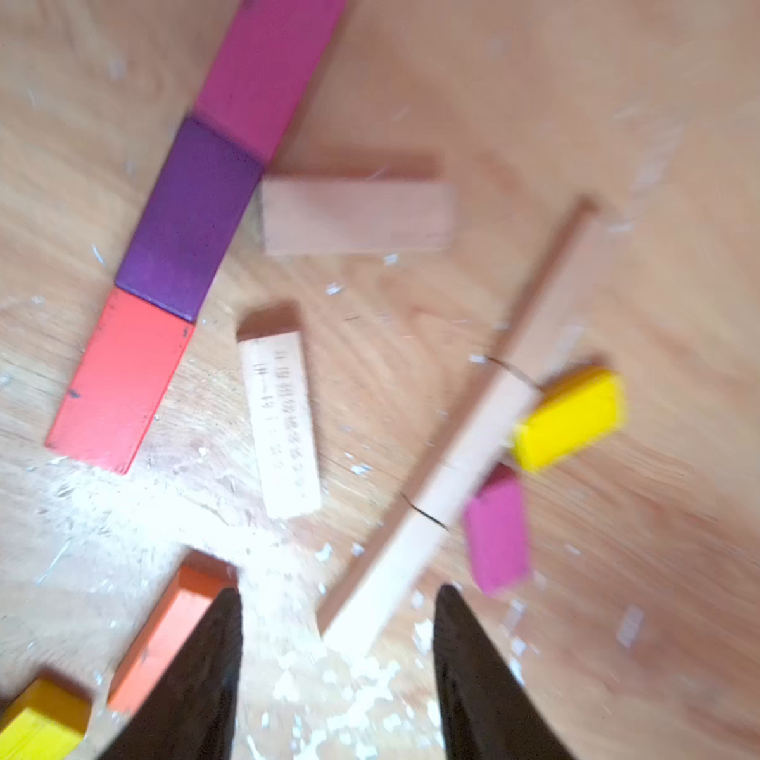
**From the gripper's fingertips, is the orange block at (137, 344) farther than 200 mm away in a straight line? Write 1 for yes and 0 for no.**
0

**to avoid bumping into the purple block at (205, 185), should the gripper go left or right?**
Right

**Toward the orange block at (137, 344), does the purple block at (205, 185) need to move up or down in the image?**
Down

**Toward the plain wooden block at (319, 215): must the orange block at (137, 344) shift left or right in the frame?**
Right

